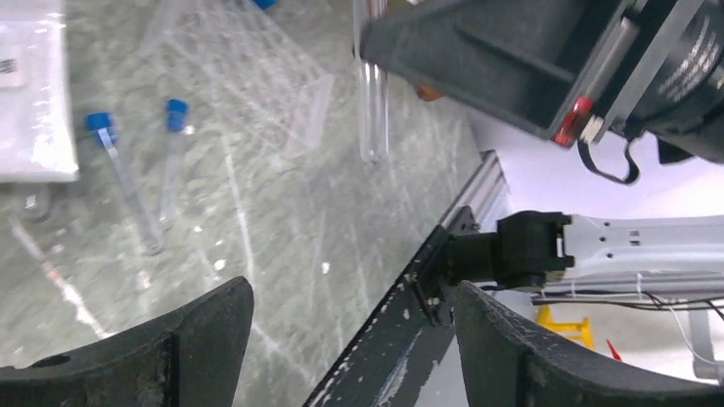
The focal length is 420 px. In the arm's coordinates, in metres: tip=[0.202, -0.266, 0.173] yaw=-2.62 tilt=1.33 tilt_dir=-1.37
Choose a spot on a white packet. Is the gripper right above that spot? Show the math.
White packet: at (14, 122)
Spot straight below the gripper: (135, 312)
Gap right in the image ~ -0.081 m
Gap up in the image ~ 0.074 m
Image right, in the arm's axes = (cos(yaw), sin(yaw)) = (cos(-2.62), sin(-2.62)) = (-0.867, -0.498)
Image up, in the arm's axes = (-sin(yaw), cos(yaw)) = (0.498, -0.867)
Move = gap right * image right + gap up * image up = -0.081 * (-0.867, -0.498) + 0.074 * (0.498, -0.867) = (0.107, -0.024) m
Target = tip + move = (0.202, -0.266) + (0.107, -0.024) = (0.309, -0.290) m
Distance to move = sqrt(0.107**2 + (-0.024)**2) = 0.110 m
Lined up (within 0.02 m)? 0.110 >= 0.02, so no
